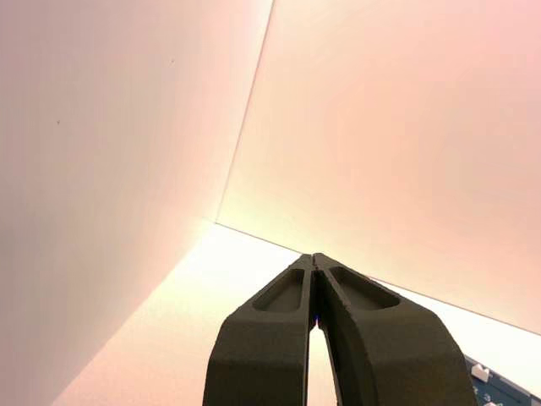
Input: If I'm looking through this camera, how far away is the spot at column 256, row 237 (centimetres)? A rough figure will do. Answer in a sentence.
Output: Its depth is about 80 centimetres.
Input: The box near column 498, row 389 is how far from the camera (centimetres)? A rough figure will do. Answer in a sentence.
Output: It's about 43 centimetres away.
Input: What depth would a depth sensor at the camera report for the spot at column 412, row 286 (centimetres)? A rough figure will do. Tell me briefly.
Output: Somewhere near 76 centimetres.
